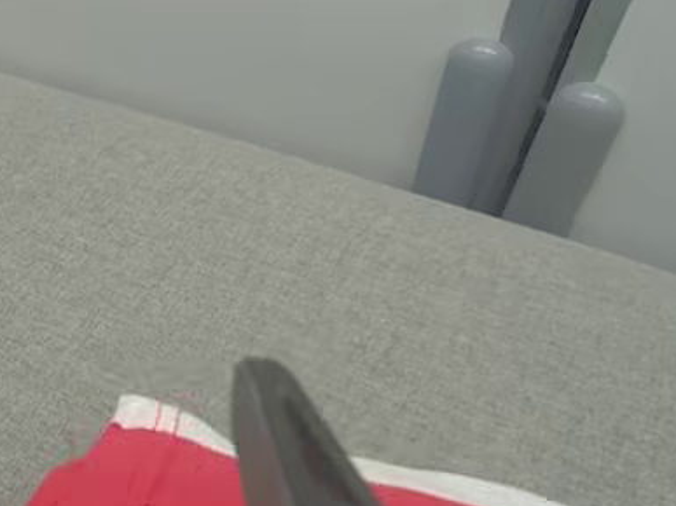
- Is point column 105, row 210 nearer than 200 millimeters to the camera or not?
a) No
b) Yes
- a) No
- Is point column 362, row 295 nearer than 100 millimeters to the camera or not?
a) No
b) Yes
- a) No
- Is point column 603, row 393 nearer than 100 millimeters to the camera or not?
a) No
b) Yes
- a) No
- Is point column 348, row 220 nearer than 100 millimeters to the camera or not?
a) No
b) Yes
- a) No
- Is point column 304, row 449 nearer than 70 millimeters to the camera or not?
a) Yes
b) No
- b) No
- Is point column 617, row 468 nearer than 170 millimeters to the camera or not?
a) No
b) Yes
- a) No
